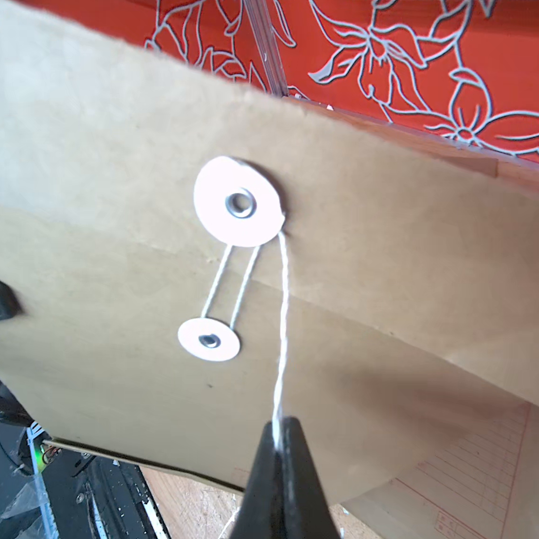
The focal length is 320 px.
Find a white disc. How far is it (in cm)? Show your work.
Location: (236, 198)
Edges: (199, 173), (274, 236)
Span in pixels = √((274 - 199)² + (236 - 173)²) = 98 px
True span ≈ 2.4 cm
Depth = focal length · true span / span in pixels = 320 · 2.4 / 98 = 7.8 cm
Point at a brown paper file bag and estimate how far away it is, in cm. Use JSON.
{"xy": [469, 294], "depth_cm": 8.6}
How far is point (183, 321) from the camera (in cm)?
11.9
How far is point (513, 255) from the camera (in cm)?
7.7
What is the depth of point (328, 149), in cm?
7.2
